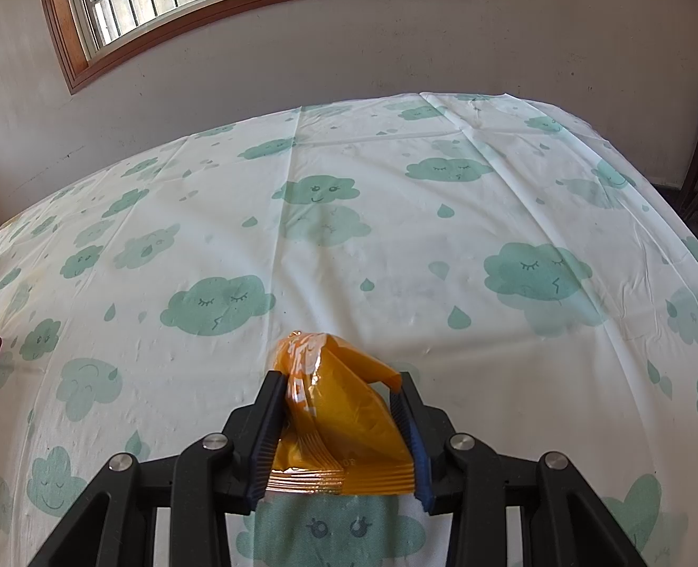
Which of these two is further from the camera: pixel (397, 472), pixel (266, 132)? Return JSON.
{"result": "pixel (266, 132)"}
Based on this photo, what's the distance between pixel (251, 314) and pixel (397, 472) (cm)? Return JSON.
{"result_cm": 11.0}
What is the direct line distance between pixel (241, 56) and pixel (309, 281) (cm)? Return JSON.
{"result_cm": 104.2}
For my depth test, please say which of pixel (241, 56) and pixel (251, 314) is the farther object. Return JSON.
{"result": "pixel (241, 56)"}
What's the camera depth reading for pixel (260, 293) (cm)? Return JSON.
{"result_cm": 17.5}
